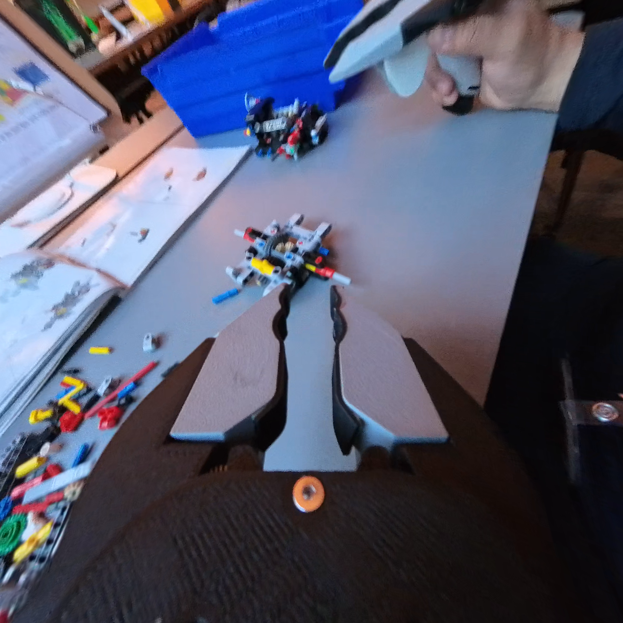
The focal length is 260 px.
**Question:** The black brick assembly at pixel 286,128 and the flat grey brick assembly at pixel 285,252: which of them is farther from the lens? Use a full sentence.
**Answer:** Of the black brick assembly at pixel 286,128 and the flat grey brick assembly at pixel 285,252, the one farther from the camera is the black brick assembly.

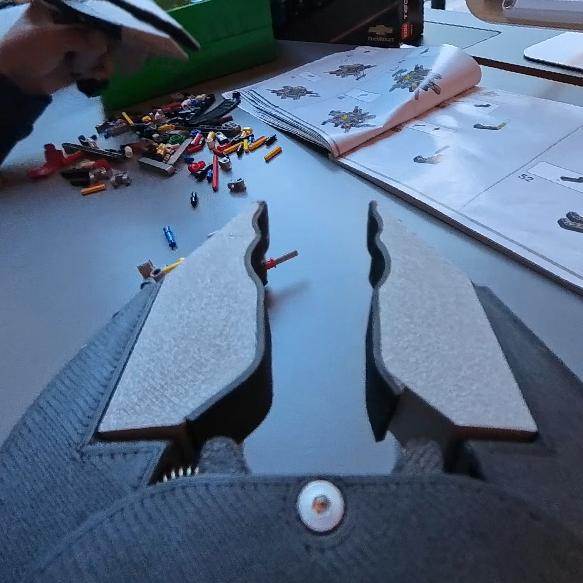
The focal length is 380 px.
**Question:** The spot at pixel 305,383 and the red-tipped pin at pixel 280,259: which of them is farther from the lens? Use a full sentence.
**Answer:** Of the spot at pixel 305,383 and the red-tipped pin at pixel 280,259, the one farther from the camera is the red-tipped pin at pixel 280,259.

